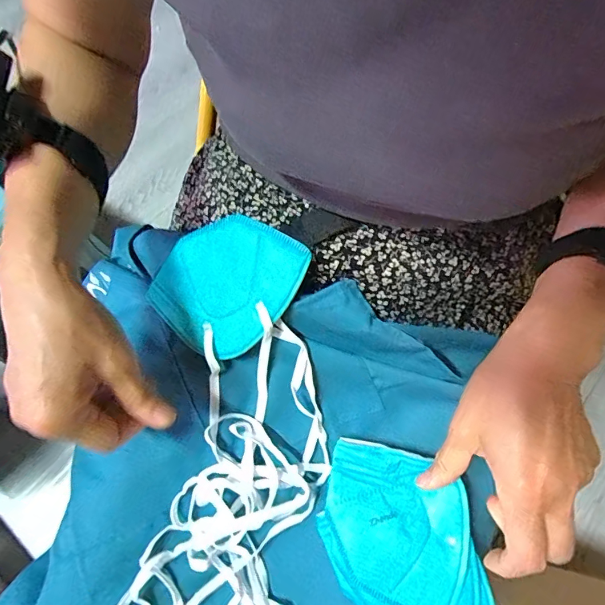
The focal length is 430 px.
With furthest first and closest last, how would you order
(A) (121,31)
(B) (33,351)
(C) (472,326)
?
(C) (472,326) > (A) (121,31) > (B) (33,351)

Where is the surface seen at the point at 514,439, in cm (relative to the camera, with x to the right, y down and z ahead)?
(12.7, 8.2, 26.0)

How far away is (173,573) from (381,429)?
8.03 inches

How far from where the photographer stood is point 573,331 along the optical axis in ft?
0.892

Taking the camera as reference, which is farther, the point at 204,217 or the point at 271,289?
the point at 204,217

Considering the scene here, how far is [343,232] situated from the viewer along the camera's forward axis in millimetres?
336

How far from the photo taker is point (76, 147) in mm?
293

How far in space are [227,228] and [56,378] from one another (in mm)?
166

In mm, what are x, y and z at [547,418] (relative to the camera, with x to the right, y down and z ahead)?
(147, 70, 260)

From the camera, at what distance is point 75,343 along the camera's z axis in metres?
0.253

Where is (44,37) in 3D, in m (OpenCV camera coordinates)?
(-0.173, -0.178, 0.295)

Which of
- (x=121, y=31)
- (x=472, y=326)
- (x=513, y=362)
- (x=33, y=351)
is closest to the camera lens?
(x=33, y=351)

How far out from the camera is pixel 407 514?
0.330m

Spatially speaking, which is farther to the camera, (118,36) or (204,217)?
(204,217)

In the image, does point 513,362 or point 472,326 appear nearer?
point 513,362

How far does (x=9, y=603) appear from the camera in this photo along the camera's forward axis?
40.3 cm

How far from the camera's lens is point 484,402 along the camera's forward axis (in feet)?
0.909

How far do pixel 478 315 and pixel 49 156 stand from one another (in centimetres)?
35.7

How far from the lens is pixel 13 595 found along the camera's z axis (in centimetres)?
40.6

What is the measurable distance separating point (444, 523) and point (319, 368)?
0.152m

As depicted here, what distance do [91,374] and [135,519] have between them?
156 millimetres

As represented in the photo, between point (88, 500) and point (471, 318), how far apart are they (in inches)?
14.29

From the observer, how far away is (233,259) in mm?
345
